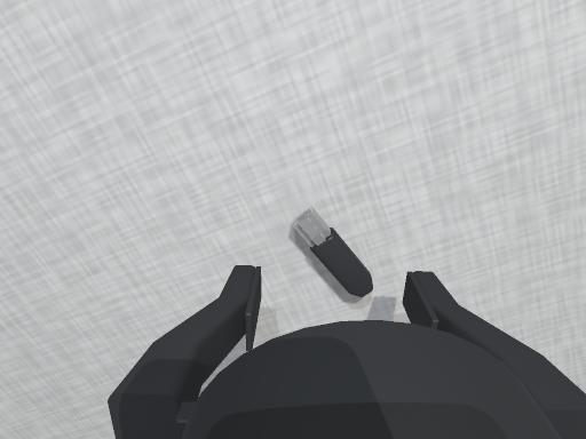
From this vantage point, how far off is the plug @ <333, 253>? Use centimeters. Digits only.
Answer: 17.6
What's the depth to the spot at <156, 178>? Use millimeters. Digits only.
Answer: 173
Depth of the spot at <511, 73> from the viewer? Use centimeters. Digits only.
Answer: 15.4
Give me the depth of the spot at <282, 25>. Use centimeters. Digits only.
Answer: 14.7
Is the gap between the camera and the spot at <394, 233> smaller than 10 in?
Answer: Yep.
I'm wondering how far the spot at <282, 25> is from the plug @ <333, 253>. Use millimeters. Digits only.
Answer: 99
